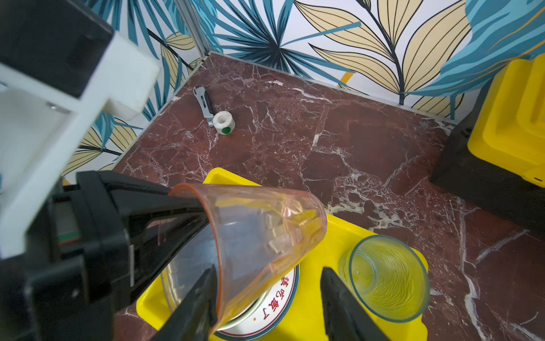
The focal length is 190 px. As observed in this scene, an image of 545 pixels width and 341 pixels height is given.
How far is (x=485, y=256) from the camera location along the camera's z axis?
329 mm

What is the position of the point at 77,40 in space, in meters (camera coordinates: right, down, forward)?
(-0.069, -0.043, 0.069)

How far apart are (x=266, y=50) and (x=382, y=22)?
314 mm

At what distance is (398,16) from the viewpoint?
14.41 inches

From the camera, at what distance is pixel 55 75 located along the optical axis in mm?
68

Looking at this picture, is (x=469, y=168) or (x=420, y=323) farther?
(x=469, y=168)

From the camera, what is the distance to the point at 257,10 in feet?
1.65

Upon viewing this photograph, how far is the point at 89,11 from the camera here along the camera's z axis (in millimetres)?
70

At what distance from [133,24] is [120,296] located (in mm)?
656

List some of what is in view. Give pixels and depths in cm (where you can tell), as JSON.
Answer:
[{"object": "white tape roll", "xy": [223, 122], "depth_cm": 53.0}, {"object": "green tumbler", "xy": [383, 283], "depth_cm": 30.0}, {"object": "orange-tinted tumbler", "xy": [265, 230]}]

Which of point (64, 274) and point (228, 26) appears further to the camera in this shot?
point (228, 26)

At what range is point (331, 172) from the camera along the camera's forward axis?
0.43 metres

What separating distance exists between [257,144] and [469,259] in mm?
459

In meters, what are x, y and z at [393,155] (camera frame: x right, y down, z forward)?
(0.282, -0.024, 0.427)

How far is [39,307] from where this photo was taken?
0.06 metres

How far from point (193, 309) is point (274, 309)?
0.30 meters

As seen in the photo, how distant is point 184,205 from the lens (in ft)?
0.44

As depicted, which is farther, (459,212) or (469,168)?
(459,212)
